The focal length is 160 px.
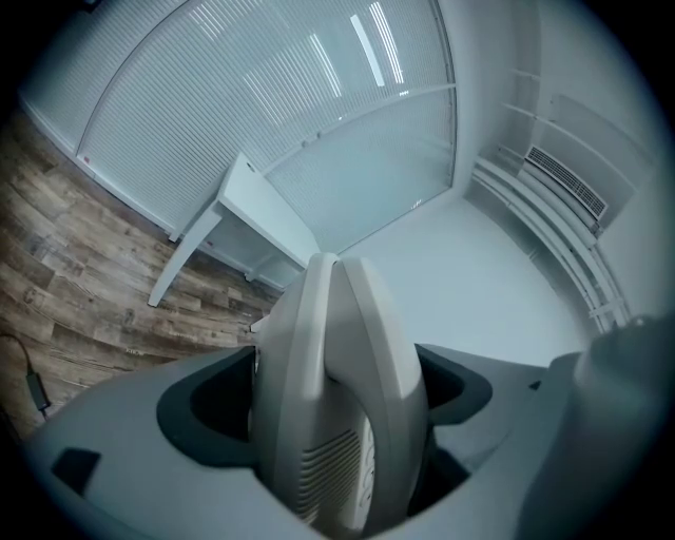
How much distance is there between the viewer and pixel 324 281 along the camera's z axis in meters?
0.11

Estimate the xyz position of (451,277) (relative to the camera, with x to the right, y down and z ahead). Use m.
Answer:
(1.061, 0.082, 1.303)

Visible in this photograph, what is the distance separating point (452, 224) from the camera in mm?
1493

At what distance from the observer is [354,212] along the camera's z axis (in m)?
1.39

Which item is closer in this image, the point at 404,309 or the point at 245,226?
the point at 245,226

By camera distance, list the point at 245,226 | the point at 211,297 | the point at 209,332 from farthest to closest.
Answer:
the point at 211,297 → the point at 209,332 → the point at 245,226

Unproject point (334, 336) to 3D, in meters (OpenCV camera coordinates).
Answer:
(-0.002, 0.040, 0.089)

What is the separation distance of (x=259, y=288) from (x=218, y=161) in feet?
3.80

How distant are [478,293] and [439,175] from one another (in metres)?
1.23

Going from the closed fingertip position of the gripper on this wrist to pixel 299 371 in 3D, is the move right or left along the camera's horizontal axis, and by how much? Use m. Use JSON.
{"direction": "left", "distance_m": 0.029}

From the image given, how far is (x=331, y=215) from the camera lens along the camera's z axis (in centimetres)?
133.2

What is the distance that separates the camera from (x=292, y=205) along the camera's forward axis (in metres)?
1.13

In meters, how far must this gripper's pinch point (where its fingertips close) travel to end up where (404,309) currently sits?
1.38

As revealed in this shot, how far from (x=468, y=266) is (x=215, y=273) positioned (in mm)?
2242

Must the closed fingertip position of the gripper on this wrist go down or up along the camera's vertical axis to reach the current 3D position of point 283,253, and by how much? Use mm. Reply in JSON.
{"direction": "up", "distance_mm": 119}

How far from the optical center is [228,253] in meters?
1.20

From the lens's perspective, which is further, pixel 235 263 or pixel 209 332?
pixel 235 263

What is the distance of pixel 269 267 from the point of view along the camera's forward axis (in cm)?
143.6

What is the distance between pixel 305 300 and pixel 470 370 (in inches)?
3.93

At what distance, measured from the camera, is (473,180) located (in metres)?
1.49

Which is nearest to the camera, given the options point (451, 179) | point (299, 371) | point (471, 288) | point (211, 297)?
point (299, 371)

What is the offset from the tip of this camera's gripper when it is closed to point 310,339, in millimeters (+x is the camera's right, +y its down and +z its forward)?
(-24, -13, -24)

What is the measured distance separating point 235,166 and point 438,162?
166.9cm

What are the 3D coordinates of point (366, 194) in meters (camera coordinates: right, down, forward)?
(0.242, -0.640, 1.280)

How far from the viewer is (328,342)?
8.9cm

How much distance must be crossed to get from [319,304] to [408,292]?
144.4 cm

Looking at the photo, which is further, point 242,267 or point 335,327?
point 242,267
